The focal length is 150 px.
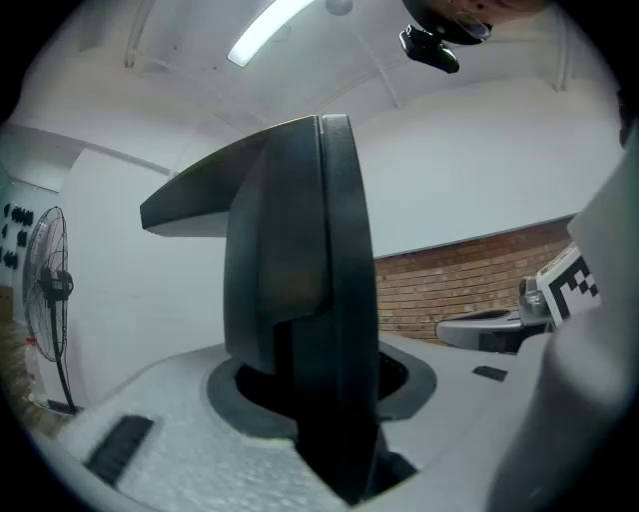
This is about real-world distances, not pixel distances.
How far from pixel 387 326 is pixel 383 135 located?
73.97 inches

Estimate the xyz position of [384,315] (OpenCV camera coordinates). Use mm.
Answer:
(538, 511, 1138)

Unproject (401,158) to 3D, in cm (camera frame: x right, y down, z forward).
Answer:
(74.5, -86.9, 113.3)

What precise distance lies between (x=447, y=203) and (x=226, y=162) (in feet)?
4.184

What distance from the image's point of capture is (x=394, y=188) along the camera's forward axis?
3.736 ft

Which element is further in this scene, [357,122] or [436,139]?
[357,122]

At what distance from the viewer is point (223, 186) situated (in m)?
0.087

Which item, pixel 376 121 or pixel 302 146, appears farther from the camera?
pixel 376 121

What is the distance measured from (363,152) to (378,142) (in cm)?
19.4

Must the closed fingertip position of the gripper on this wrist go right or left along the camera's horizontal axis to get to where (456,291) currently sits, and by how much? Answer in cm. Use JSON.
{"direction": "right", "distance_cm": 95.3}

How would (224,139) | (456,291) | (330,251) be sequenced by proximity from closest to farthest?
(330,251) < (456,291) < (224,139)

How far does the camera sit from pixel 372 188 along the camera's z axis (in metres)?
1.280

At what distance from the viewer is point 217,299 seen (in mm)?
1177

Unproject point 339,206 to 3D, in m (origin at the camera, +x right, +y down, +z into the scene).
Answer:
(0.008, -0.020, 0.060)

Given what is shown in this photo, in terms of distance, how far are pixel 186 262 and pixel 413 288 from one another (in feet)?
6.130

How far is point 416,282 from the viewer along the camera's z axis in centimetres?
103.0

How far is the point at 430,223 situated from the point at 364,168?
0.866 metres

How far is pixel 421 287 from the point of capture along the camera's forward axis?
1000 millimetres

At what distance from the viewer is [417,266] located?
104.8 centimetres

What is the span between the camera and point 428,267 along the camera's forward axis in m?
0.991

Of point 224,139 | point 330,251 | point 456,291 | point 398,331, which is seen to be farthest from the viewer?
point 224,139

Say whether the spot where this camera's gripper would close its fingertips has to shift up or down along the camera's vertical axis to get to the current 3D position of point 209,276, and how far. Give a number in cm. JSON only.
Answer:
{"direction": "down", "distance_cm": 14.9}

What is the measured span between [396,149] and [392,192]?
49.5 cm

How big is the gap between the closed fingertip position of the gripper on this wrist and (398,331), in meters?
1.247

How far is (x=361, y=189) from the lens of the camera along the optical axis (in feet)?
0.196

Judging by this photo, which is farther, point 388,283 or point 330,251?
point 388,283

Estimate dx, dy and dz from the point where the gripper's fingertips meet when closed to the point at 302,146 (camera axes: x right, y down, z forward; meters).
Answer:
(-0.018, -0.111, -0.039)
